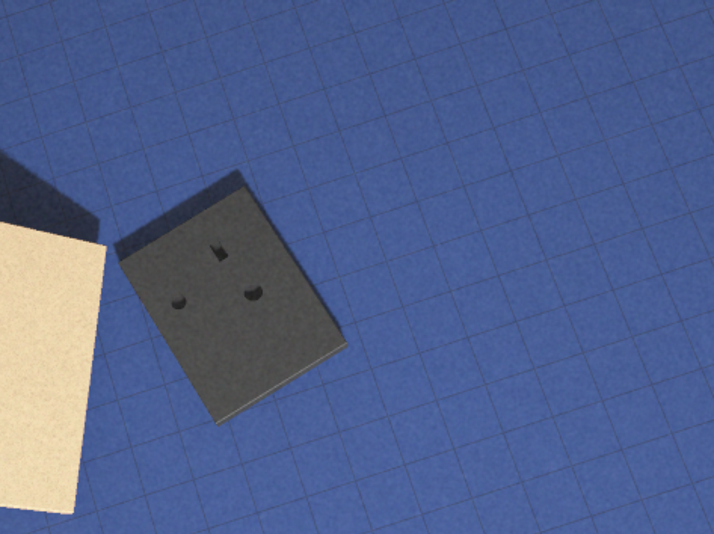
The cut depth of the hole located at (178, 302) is 0.3 centimetres.
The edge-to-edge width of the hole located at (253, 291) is 0.9 centimetres.
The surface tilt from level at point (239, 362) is 0 deg.
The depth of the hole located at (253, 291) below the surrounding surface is 0.4 centimetres.
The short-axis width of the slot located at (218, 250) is 0.5 centimetres.
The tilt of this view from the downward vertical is 17 deg.
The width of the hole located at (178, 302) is 0.7 centimetres.
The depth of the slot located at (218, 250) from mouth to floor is 0.5 centimetres.
